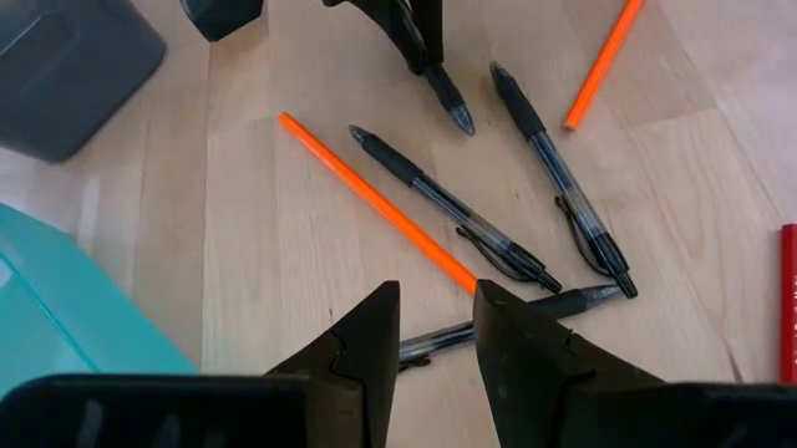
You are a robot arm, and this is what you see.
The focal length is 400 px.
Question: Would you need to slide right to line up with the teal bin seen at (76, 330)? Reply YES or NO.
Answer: NO

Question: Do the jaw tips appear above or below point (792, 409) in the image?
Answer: above

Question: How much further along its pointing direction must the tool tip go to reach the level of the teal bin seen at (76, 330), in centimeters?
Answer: ~4.3 centimeters

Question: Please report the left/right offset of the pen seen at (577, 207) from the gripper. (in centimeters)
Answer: 7.2 centimeters to the right

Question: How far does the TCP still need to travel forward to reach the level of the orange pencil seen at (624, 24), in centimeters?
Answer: ~14.8 centimeters

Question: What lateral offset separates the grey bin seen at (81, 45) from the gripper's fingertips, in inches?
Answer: 8.3 inches to the left

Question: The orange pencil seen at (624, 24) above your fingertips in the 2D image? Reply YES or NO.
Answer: YES

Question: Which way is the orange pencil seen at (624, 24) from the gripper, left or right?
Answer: right

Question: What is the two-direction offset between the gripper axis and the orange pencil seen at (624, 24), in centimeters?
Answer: 11.1 centimeters to the right, 8.6 centimeters up

